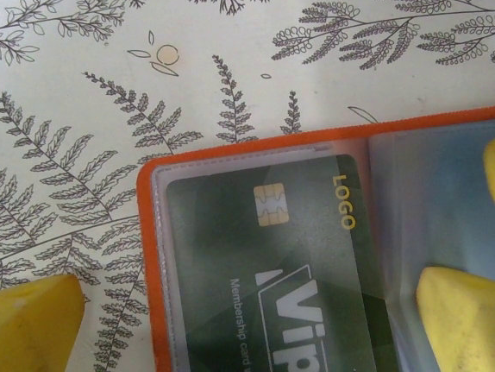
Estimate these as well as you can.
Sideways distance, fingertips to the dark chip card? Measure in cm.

right: 0.8 cm

